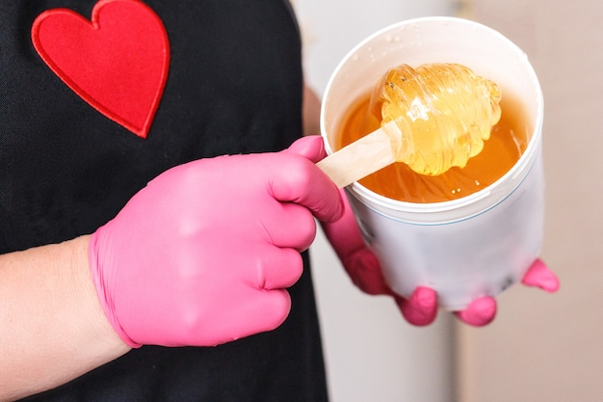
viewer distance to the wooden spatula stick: 465 mm
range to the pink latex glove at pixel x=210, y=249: 475 mm
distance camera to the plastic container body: 469 mm
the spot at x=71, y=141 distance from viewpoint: 506 mm
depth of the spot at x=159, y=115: 530 mm
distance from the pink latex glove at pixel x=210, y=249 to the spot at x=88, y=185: 83 mm
